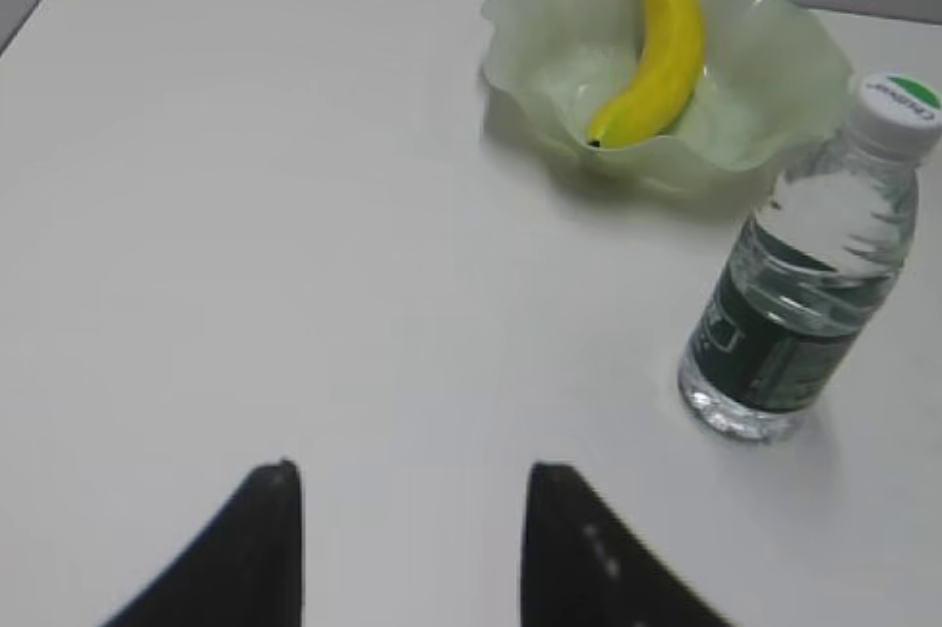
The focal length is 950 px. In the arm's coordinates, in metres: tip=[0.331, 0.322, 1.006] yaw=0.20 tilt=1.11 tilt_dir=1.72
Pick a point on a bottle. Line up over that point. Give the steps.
Bottle: pixel (797, 293)
Where the gripper would land: below the picture
Error right in the picture: about 0.169 m
Error up in the picture: about 0.186 m
Picture right, in the arm's axes = (cos(yaw), sin(yaw)) = (cos(0.20), sin(0.20)) = (0.980, 0.199)
Picture up, in the arm's axes = (-sin(yaw), cos(yaw)) = (-0.199, 0.980)
Move = error right * picture right + error up * picture up = 0.169 * (0.980, 0.199) + 0.186 * (-0.199, 0.980) = (0.129, 0.216) m
Target = tip + move = (0.331, 0.322) + (0.129, 0.216) = (0.460, 0.538) m
Distance to move = sqrt(0.129^2 + 0.216^2) = 0.252 m
Lined up already (within 0.02 m)? 0.252 >= 0.02, so no
